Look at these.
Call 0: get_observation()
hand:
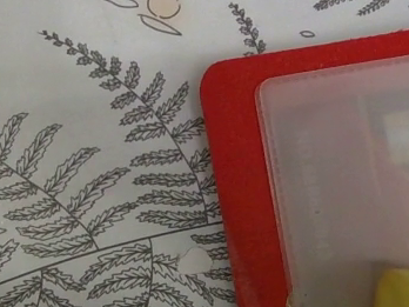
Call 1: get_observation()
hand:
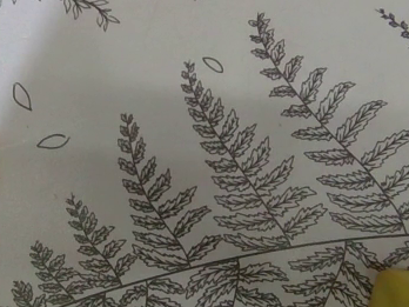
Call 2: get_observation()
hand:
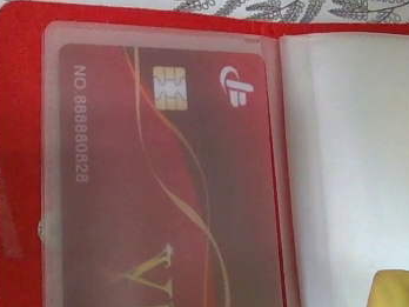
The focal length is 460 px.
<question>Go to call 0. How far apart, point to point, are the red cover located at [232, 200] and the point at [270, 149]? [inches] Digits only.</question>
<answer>0.5</answer>
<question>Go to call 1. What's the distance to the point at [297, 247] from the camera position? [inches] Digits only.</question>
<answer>4.0</answer>
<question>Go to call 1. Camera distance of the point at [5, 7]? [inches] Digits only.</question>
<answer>3.9</answer>
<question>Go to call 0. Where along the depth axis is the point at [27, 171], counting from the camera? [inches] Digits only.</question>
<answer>3.8</answer>
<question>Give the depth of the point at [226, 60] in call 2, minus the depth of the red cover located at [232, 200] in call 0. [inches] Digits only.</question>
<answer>0.8</answer>
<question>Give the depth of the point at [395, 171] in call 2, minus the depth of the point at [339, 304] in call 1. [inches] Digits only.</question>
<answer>1.4</answer>
